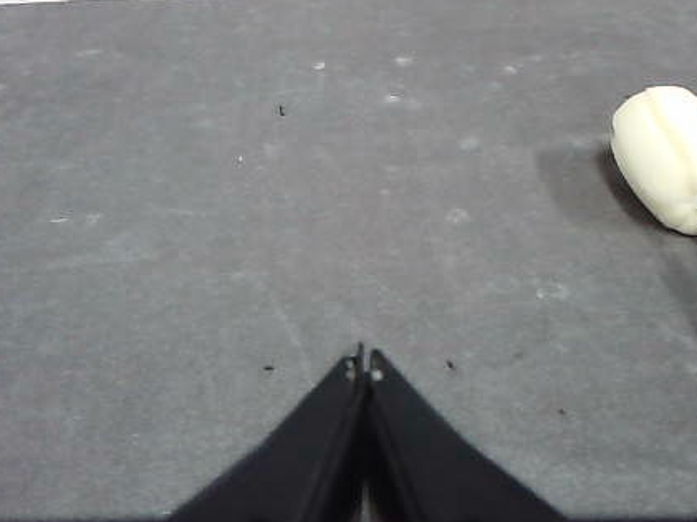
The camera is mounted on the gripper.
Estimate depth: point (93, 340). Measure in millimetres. 318 millimetres
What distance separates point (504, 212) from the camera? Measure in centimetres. 38.6 centimetres
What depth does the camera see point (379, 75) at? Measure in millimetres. 537 millimetres
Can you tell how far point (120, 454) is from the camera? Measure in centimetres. 26.9 centimetres
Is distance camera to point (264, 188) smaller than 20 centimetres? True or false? False
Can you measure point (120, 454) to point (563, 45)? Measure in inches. 18.1 inches
